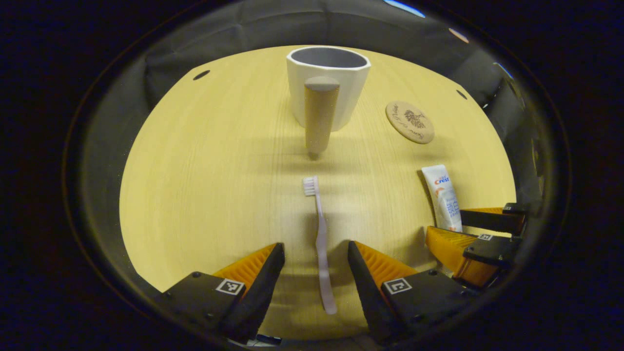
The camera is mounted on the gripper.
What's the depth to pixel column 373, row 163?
around 17.9cm
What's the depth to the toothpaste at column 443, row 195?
around 14.9cm
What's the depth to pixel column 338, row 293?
around 13.3cm
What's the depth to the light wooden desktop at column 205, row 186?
around 16.1cm
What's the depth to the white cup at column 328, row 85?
around 8.1cm
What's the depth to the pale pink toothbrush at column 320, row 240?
around 14.9cm
